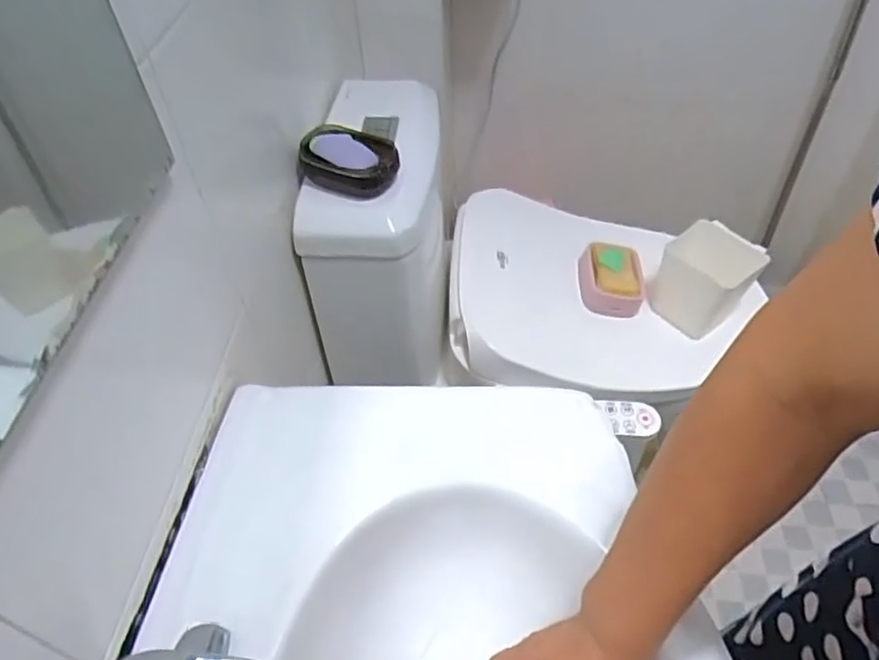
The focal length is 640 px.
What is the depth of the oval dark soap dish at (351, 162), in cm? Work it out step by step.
Opposite edges: (298, 149), (397, 175)
True size ≈ 12.0 cm
Apparent size = √((397 - 298)² + (175 - 149)²) = 102 px
Depth = focal length × true size / apparent size = 640 × 12.0 / 102 = 75.3 cm
